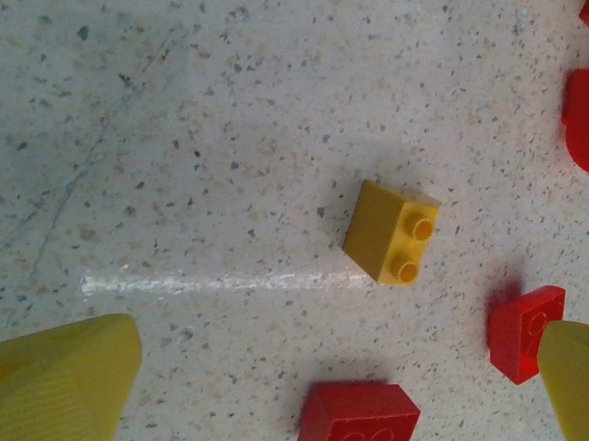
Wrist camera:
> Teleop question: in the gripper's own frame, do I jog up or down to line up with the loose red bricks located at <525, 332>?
For pointing at the loose red bricks located at <525, 332>, the required vertical shift in the gripper frame is down.
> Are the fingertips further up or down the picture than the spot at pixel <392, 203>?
In the picture, the fingertips appear further down.
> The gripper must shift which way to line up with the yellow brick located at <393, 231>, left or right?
Right, that's it.
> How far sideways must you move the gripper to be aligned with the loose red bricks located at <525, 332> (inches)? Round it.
4in right, roughly.
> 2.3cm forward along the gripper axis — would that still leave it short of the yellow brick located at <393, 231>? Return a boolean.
True
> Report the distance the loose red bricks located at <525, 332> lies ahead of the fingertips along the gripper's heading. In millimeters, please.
The loose red bricks located at <525, 332> is 83mm ahead.
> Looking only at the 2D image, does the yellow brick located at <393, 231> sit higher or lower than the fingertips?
In the 2D image, the yellow brick located at <393, 231> appears higher than the fingertips.
